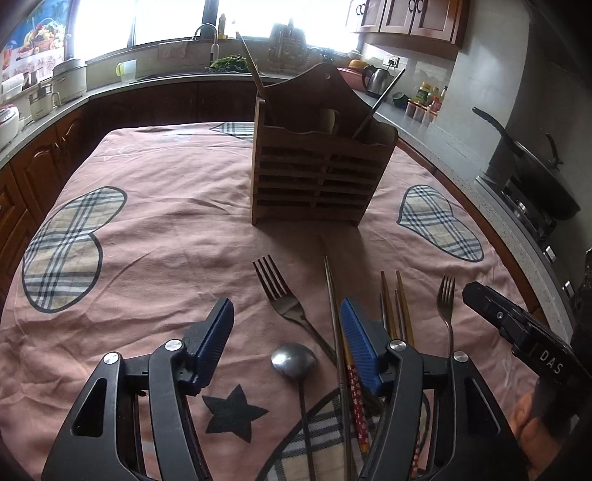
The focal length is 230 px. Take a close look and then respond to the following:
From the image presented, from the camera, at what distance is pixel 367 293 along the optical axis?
218 millimetres

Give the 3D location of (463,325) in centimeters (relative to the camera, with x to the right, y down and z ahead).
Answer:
(21.2, 9.8, 19.7)

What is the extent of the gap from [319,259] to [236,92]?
3.927 ft

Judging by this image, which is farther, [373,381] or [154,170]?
[154,170]

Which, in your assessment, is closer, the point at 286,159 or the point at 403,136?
the point at 286,159

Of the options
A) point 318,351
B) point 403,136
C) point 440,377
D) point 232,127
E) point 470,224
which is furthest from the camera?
point 403,136

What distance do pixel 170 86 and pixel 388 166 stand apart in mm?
1170

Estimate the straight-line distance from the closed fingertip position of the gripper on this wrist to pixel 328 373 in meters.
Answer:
0.08

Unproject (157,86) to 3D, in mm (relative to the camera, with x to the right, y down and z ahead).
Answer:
(-690, -846, 871)

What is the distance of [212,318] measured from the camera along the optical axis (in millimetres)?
96

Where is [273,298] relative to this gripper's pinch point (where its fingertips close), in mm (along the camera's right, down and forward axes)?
(-10, 15, 70)

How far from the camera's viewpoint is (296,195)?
0.25 m

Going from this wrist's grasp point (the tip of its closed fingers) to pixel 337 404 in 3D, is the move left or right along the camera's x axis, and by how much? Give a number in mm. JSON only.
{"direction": "right", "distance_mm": 41}

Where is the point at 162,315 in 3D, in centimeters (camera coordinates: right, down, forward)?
(-10.2, 6.1, 16.5)

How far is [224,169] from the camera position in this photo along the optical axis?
1.088 ft

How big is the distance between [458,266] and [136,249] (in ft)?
1.36

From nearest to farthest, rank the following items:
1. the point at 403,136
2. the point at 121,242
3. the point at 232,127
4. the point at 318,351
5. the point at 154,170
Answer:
the point at 318,351
the point at 121,242
the point at 154,170
the point at 232,127
the point at 403,136

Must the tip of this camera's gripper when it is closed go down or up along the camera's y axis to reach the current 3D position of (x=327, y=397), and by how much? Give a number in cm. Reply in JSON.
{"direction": "down", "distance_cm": 8.4}

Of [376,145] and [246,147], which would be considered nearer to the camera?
[376,145]

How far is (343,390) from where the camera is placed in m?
0.15

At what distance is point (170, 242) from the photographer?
21.9cm

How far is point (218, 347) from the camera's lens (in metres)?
0.09

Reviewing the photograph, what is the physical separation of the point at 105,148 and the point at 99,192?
0.19 meters

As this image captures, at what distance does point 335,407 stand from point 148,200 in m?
0.31

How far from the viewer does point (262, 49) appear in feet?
3.92

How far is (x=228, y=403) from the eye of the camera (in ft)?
0.43

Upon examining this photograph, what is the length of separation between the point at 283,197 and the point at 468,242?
0.34m
